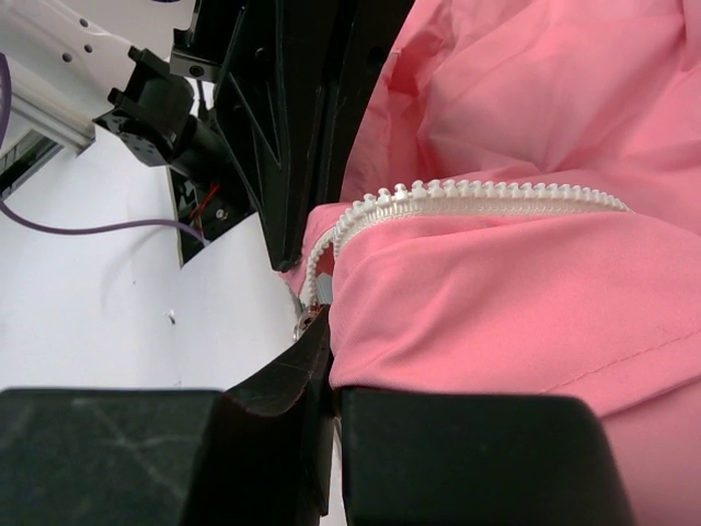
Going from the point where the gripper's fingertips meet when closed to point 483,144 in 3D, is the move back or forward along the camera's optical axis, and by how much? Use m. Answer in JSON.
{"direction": "forward", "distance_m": 0.095}

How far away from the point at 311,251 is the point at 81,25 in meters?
0.360

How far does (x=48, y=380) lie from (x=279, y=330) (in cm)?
36.2

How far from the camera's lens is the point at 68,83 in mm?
363

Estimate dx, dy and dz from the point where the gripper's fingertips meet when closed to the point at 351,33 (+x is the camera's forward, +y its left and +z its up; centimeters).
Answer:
(0.1, -0.3, 9.9)

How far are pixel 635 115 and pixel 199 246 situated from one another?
0.426m

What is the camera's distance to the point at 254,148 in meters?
0.185

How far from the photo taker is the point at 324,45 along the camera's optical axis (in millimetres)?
147

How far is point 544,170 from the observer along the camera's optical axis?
0.228 meters

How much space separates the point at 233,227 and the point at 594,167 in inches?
14.15

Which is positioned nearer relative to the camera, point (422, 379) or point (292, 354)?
point (422, 379)

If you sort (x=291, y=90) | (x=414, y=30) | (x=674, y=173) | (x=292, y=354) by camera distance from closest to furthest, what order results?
(x=292, y=354) < (x=291, y=90) < (x=674, y=173) < (x=414, y=30)

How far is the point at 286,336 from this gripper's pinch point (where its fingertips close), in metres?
0.249

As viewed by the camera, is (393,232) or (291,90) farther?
(291,90)

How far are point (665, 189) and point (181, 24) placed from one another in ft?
2.281

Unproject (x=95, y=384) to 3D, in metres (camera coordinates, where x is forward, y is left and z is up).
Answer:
(0.490, 0.305, -0.143)

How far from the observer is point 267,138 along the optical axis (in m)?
0.168

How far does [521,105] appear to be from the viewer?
0.759 ft

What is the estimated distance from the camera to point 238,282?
1.436 feet

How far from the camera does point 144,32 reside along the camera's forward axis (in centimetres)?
64.1

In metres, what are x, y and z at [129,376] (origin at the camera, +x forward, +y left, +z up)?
(0.467, 0.253, -0.128)

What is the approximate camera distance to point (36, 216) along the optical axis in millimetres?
709

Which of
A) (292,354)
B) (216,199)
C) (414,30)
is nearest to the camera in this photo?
(292,354)

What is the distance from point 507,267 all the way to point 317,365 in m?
0.044

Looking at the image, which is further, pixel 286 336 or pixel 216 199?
pixel 216 199

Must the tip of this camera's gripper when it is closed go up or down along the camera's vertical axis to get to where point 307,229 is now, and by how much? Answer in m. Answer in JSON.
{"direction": "up", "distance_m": 0.031}

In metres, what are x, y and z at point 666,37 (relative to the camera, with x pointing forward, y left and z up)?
(0.218, -0.157, 0.114)
